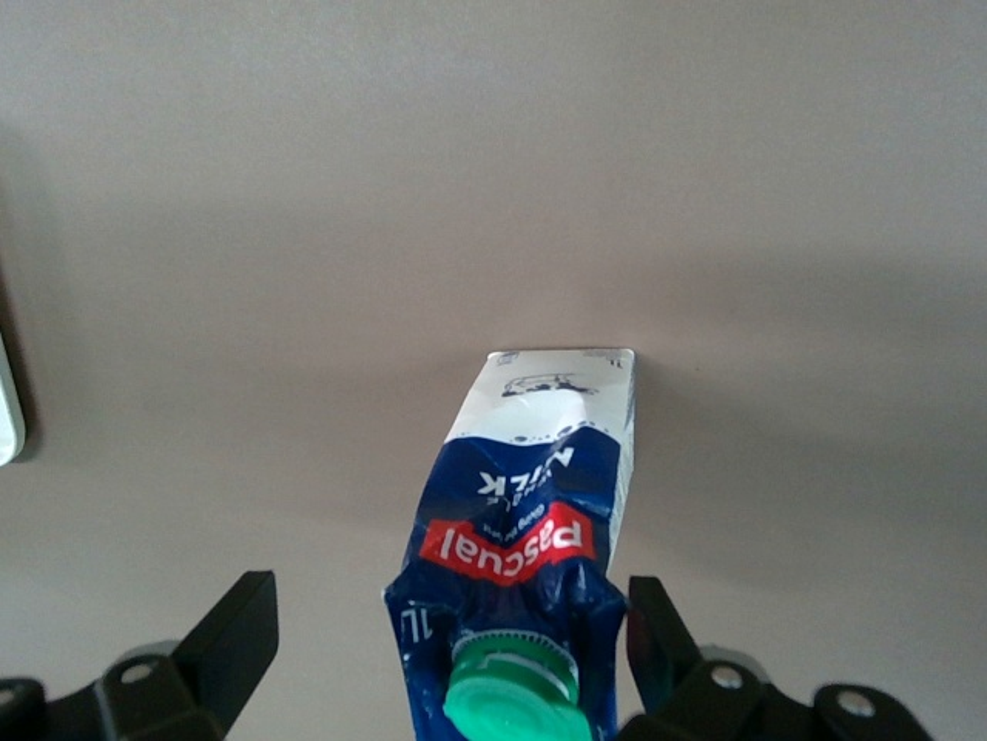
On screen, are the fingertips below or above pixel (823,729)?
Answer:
above
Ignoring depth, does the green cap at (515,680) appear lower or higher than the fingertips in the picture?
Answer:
lower
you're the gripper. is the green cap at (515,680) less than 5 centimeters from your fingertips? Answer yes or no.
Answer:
yes
